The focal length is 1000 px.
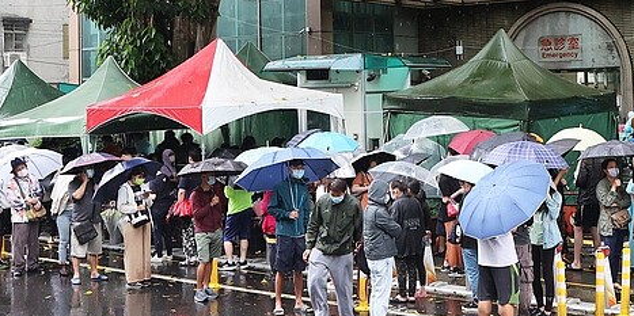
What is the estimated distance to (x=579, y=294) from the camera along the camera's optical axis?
12.6m

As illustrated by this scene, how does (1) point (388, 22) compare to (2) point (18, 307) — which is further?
(1) point (388, 22)

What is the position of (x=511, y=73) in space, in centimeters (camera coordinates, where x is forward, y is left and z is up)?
(1622, -314, 136)

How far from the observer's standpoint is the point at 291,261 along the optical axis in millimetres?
11615

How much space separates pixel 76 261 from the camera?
563 inches

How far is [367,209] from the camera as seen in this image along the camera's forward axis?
34.5 ft

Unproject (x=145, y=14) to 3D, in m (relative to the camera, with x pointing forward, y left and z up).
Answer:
(20.22, 3.48, 2.92)

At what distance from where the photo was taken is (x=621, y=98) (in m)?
23.6

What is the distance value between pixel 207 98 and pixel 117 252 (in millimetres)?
3642

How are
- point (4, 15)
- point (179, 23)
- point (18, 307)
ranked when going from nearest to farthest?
point (18, 307) < point (179, 23) < point (4, 15)

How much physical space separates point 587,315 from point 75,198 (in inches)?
276

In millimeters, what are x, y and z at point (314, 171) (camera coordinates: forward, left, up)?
(12165, 33, -166)

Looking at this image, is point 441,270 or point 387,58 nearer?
point 441,270

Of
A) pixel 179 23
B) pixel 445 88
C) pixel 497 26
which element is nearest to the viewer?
pixel 445 88

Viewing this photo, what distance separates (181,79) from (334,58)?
16.9 feet

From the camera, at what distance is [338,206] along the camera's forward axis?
10.6 m

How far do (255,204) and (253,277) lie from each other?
48.1 inches

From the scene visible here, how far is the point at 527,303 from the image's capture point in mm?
10771

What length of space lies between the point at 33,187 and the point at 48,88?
297 inches

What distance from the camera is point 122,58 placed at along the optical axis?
67.8 feet

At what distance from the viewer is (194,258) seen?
1543 cm

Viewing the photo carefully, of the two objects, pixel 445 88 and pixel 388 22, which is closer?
pixel 445 88

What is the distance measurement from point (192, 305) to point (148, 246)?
5.81ft
